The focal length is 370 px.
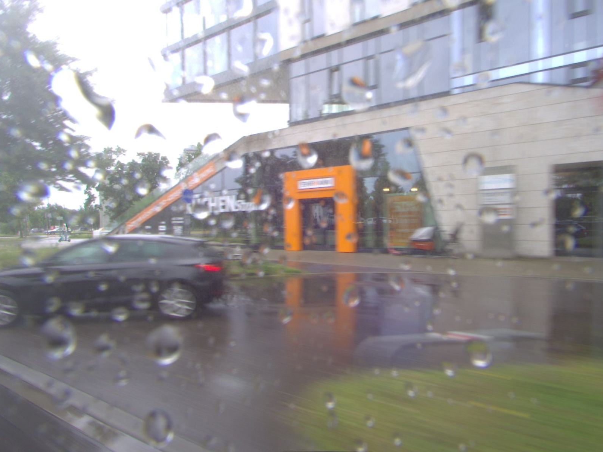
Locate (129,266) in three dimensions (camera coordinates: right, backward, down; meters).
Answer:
(-2.82, -6.27, 0.65)

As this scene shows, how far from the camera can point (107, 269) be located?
619cm

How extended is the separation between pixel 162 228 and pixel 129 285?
2305 centimetres

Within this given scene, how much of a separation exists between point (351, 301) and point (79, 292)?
13016 millimetres

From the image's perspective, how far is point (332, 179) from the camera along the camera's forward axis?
18.2m

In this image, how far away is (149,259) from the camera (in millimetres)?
6345

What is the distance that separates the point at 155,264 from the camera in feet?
20.7

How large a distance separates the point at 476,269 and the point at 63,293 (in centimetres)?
1119

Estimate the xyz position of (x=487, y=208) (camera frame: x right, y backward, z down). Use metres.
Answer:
(7.12, -13.74, -0.66)

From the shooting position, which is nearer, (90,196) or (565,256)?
(565,256)

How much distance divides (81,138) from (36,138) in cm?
145

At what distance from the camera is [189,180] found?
25.5m

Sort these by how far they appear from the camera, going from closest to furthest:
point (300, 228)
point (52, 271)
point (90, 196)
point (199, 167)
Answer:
point (52, 271), point (300, 228), point (199, 167), point (90, 196)

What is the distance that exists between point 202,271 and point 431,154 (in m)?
12.3

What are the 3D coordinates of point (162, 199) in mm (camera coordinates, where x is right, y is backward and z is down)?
(-10105, -27841, -1831)

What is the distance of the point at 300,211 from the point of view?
1966 cm

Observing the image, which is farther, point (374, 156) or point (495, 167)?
point (374, 156)

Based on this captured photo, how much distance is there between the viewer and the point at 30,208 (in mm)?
50820

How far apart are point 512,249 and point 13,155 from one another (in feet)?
58.4

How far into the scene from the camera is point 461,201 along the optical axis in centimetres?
1496

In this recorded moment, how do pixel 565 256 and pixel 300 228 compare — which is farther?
pixel 300 228

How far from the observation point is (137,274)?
6228 millimetres

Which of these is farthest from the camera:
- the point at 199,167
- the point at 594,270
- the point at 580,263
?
the point at 199,167
